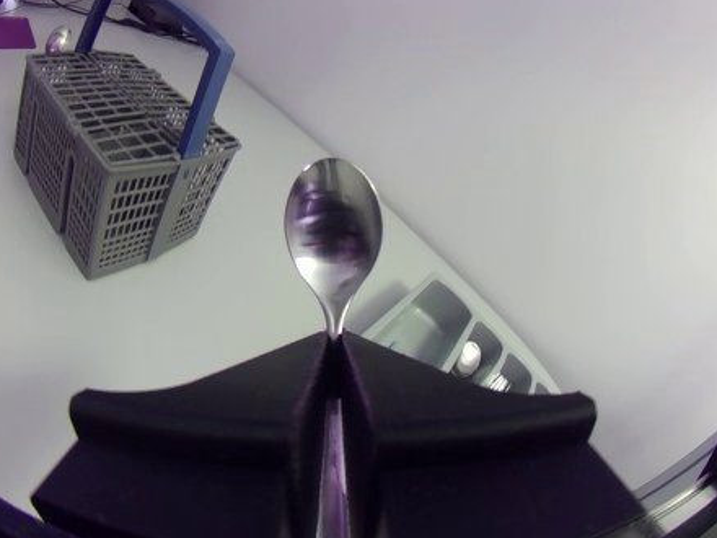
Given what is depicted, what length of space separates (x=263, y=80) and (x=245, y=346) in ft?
2.570

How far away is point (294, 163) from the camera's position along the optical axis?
2.145ft

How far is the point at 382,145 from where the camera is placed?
753 millimetres

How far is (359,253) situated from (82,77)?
0.334m

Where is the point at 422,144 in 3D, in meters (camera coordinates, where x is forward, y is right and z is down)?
(0.712, 0.132, -0.250)

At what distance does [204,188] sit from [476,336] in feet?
1.292

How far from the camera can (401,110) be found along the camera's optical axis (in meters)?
0.711

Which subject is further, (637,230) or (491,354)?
(637,230)

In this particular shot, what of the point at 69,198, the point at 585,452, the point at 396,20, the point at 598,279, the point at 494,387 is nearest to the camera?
the point at 585,452

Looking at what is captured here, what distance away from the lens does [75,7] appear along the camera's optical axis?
0.633m

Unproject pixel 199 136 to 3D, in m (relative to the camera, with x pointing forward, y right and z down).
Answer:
(0.246, -0.118, -0.098)

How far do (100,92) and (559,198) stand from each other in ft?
2.327

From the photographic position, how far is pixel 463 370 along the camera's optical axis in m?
0.460

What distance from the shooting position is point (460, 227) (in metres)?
0.720

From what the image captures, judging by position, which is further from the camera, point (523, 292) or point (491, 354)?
point (523, 292)

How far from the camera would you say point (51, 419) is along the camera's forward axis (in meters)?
0.164

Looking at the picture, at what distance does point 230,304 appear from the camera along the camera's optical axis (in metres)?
0.341
